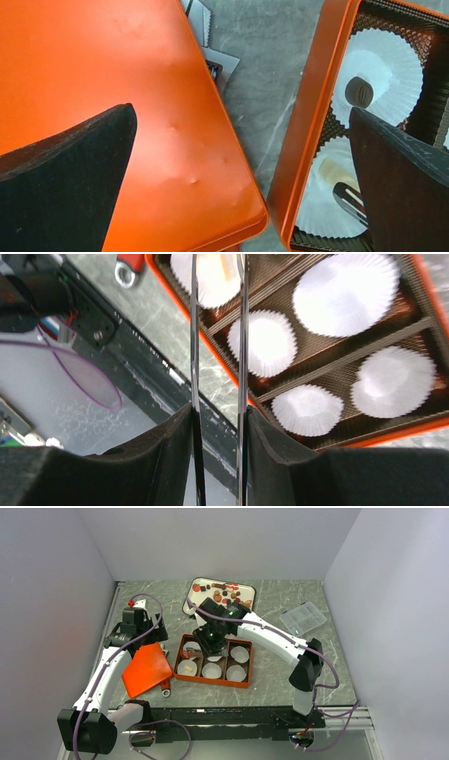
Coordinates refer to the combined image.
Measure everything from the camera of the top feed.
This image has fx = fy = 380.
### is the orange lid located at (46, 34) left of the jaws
Yep

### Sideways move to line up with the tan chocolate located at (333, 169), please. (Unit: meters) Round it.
For the tan chocolate located at (333, 169): 0.07 m right.

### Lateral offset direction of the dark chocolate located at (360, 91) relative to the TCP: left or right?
Right, that's it.

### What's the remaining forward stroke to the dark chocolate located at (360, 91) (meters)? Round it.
0.11 m from the fingertips.

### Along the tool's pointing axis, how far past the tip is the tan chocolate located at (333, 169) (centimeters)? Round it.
5 cm from the fingertips.

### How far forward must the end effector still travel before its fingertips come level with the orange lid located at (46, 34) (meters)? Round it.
Around 0.11 m forward.

